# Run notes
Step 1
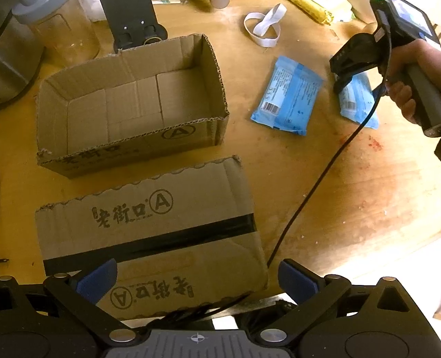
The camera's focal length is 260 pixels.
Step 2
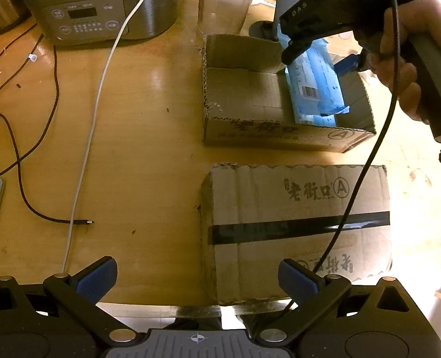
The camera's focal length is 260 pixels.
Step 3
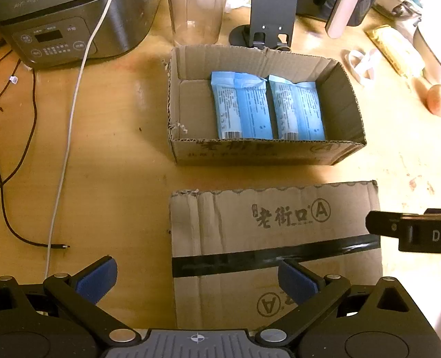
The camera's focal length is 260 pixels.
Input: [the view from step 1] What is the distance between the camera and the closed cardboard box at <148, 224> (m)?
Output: 0.226 m
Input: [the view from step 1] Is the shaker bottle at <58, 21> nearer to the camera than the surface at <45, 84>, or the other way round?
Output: The shaker bottle at <58, 21>
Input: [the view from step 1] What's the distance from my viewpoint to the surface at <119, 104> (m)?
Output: 0.336 m
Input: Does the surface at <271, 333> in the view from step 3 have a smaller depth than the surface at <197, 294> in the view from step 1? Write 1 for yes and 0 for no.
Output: 1
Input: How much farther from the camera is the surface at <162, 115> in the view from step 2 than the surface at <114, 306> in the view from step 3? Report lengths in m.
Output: 0.071 m
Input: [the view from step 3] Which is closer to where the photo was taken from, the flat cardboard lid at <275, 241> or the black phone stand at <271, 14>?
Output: The flat cardboard lid
